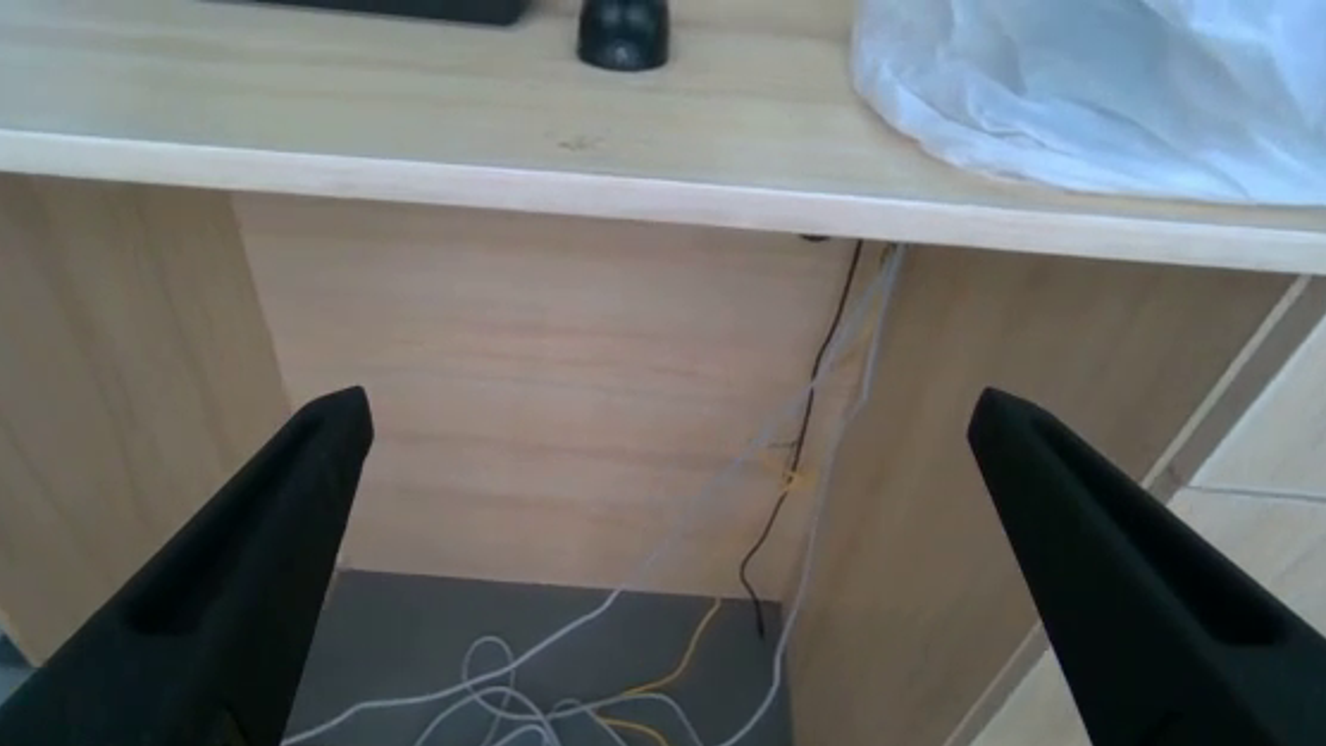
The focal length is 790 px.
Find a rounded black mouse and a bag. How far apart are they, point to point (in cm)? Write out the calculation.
Rounded black mouse: pixel (633, 51), depth: about 39.9 cm
Bag: pixel (1188, 98), depth: about 29.6 cm
Gap in the image plane: about 21.8 cm
Depth gap = 39.9 - 29.6 = 10.3 cm
Distance = sqrt(gap in the image plane^2 + depth gap^2) = sqrt(21.8^2 + 10.3^2) = 24.1 cm
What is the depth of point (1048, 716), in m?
0.577
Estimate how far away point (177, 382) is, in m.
0.785
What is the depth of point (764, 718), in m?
1.138
